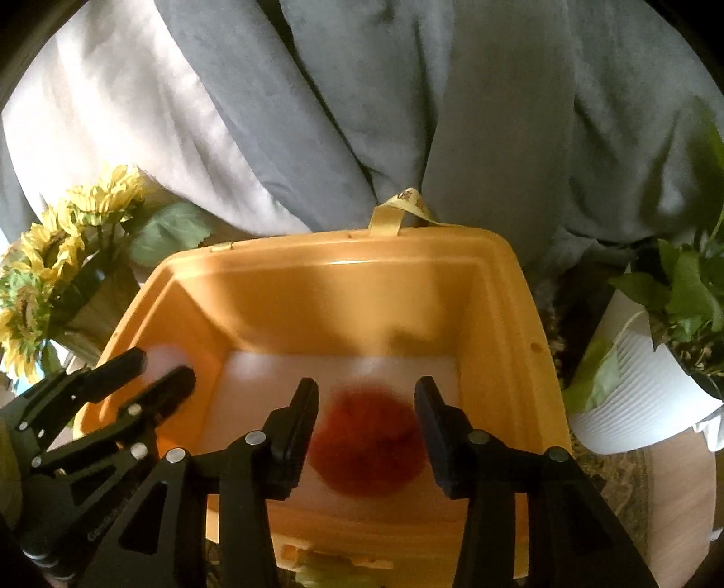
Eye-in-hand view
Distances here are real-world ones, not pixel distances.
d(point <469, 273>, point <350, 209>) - 114 mm.
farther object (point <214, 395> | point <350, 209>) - Point <214, 395>.
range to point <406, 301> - 211 mm.
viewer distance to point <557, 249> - 246 mm.
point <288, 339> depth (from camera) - 266 mm.
